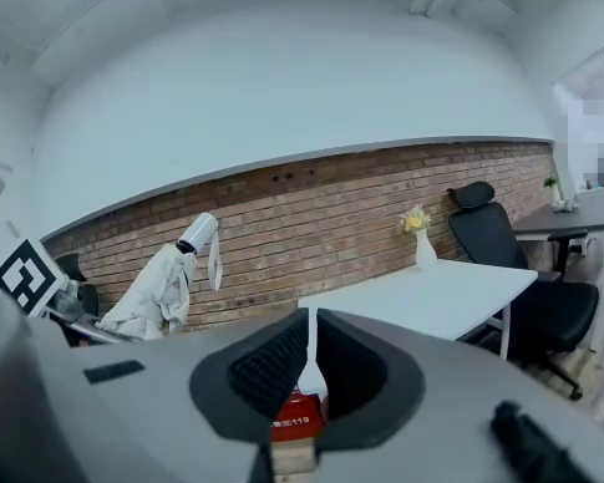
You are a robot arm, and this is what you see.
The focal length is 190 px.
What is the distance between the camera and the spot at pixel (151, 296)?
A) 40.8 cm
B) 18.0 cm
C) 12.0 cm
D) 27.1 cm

B)

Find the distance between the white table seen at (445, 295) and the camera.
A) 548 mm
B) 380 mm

A)

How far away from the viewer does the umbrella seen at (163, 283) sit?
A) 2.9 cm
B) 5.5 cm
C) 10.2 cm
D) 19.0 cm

D)

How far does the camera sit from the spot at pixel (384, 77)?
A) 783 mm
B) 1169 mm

A)

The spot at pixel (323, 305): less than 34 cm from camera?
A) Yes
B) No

B)

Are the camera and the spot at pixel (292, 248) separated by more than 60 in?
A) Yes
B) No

B)

